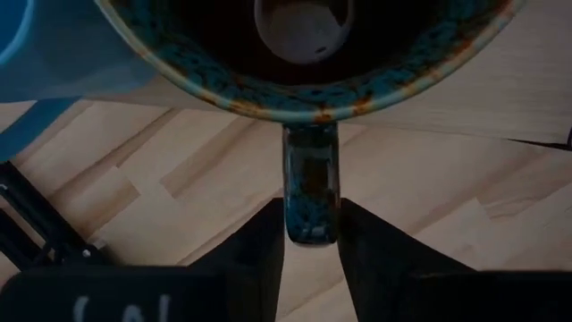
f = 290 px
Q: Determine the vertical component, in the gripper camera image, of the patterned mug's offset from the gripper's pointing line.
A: Looks like 45 mm up.
